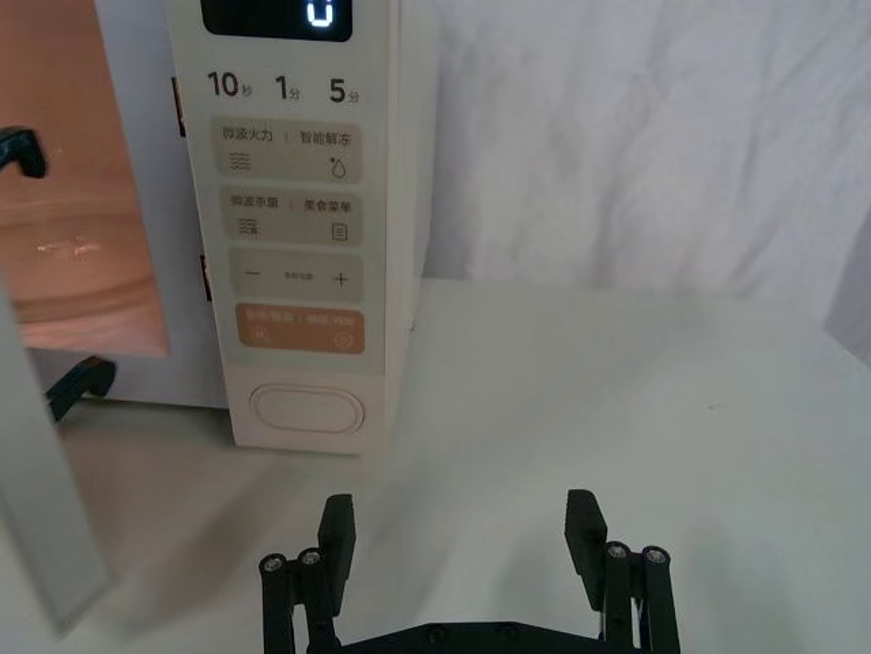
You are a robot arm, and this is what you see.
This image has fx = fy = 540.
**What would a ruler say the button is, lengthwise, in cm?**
Best guess, 5.7 centimetres.

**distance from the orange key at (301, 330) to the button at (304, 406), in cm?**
It's about 4.4 centimetres.

